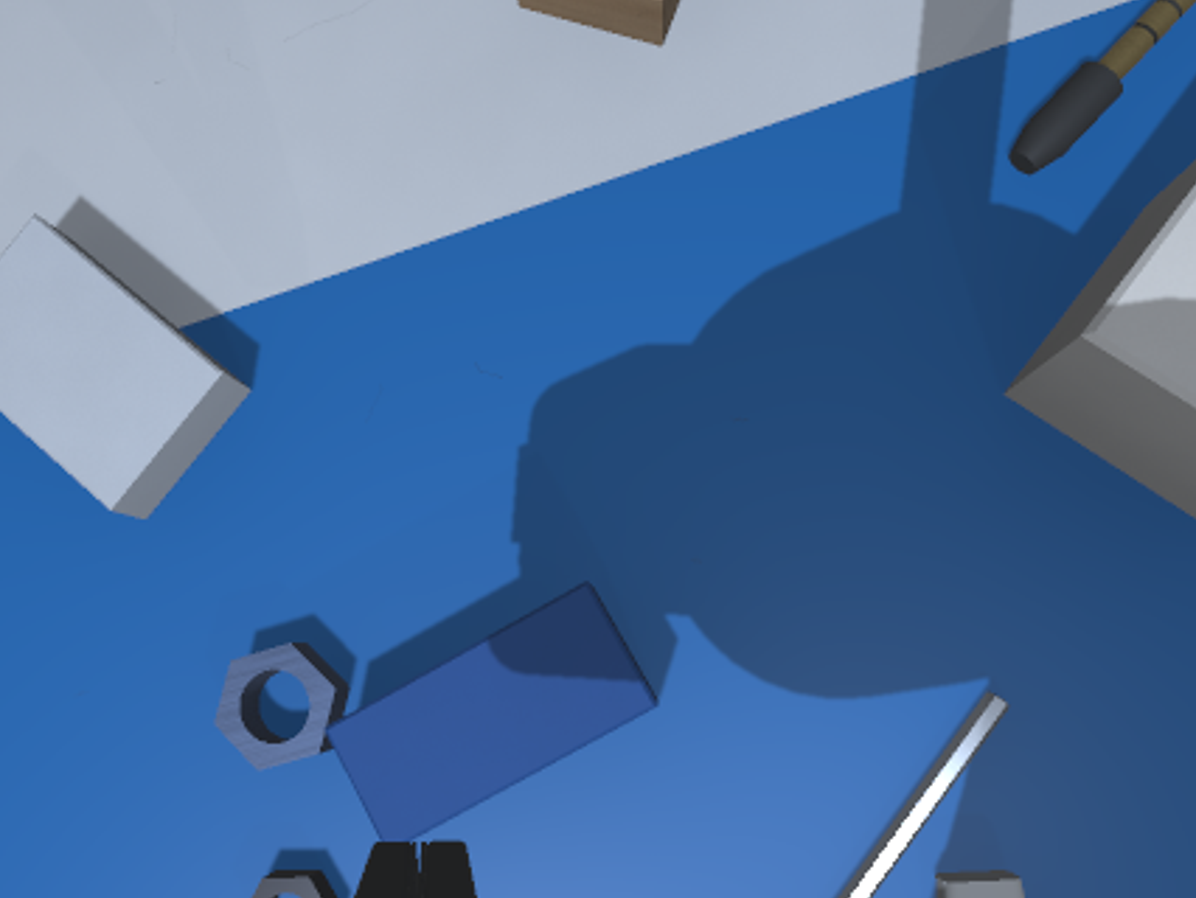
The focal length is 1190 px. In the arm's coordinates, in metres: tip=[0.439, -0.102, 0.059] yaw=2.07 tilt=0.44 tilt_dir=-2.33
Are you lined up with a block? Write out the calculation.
Block: pixel (492, 716)
Where the gripper would land: (511, 795)
Error right in the image ≈ 0.000 m
Error up in the image ≈ 0.019 m
Image right, in the arm's axes = (cos(yaw), sin(yaw)) = (cos(2.07), sin(2.07)) = (-0.479, 0.878)
Image up, in the arm's axes = (-sin(yaw), cos(yaw)) = (-0.878, -0.479)
Move = error right · image right + error up · image up = 0.000 · (-0.479, 0.878) + 0.019 · (-0.878, -0.479) = (-0.017, -0.009) m
New position = tip + move = (0.439, -0.102) + (-0.017, -0.009) = (0.422, -0.111) m
Distance to move = √((-0.017)² + (-0.009)²) = 0.019 m
Lined up (within 0.02 m)? 0.019 < 0.02, so yes
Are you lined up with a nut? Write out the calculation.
Nut: pixel (248, 714)
Where the gripper would land: (511, 795)
Error right in the image ≈ -0.059 m
Error up in the image ≈ 0.019 m
Image right, in the arm's axes = (cos(yaw), sin(yaw)) = (cos(2.07), sin(2.07)) = (-0.479, 0.878)
Image up, in the arm's axes = (-sin(yaw), cos(yaw)) = (-0.878, -0.479)
Move = error right · image right + error up · image up = -0.059 · (-0.479, 0.878) + 0.019 · (-0.878, -0.479) = (0.012, -0.061) m
New position = tip + move = (0.439, -0.102) + (0.012, -0.061) = (0.451, -0.163) m
Distance to move = √(0.012² + (-0.061)²) = 0.062 m
Lined up (within 0.02 m)? 0.062 ≥ 0.02, so no
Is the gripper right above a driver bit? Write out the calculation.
Driver bit: pixel (905, 829)
Where the gripper would land: (511, 795)
Error right in the image ≈ 0.084 m
Error up in the image ≈ -0.006 m
Image right, in the arm's axes = (cos(yaw), sin(yaw)) = (cos(2.07), sin(2.07)) = (-0.479, 0.878)
Image up, in the arm's axes = (-sin(yaw), cos(yaw)) = (-0.878, -0.479)
Move = error right · image right + error up · image up = 0.084 · (-0.479, 0.878) + (-0.006) · (-0.878, -0.479) = (-0.035, 0.077) m
New position = tip + move = (0.439, -0.102) + (-0.035, 0.077) = (0.404, -0.025) m
Distance to move = √((-0.035)² + 0.077²) = 0.085 m
Lined up (within 0.02 m)? 0.085 ≥ 0.02, so no
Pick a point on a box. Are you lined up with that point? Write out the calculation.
Box: pixel (88, 369)
Where the gripper would land: (511, 795)
Error right in the image ≈ -0.095 m
Error up in the image ≈ 0.100 m
Image right, in the arm's axes = (cos(yaw), sin(yaw)) = (cos(2.07), sin(2.07)) = (-0.479, 0.878)
Image up, in the arm's axes = (-sin(yaw), cos(yaw)) = (-0.878, -0.479)
Move = error right · image right + error up · image up = -0.095 · (-0.479, 0.878) + 0.100 · (-0.878, -0.479) = (-0.042, -0.131) m
New position = tip + move = (0.439, -0.102) + (-0.042, -0.131) = (0.397, -0.233) m
Distance to move = √((-0.042)² + (-0.131)²) = 0.138 m
Lined up (within 0.02 m)? 0.138 ≥ 0.02, so no
